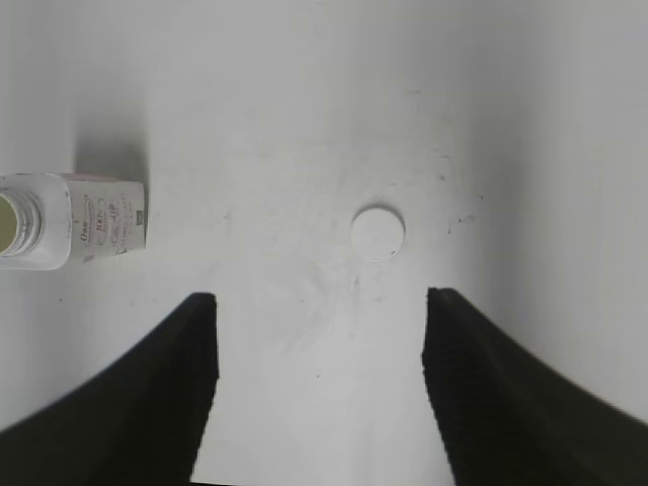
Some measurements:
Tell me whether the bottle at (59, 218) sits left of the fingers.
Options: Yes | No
Yes
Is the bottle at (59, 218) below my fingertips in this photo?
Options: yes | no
no
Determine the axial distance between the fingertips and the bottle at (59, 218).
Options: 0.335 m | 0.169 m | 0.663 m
0.169 m
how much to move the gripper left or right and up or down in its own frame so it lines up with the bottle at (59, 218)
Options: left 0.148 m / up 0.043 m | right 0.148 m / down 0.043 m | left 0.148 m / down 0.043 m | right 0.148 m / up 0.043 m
left 0.148 m / down 0.043 m
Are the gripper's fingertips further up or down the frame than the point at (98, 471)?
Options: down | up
up
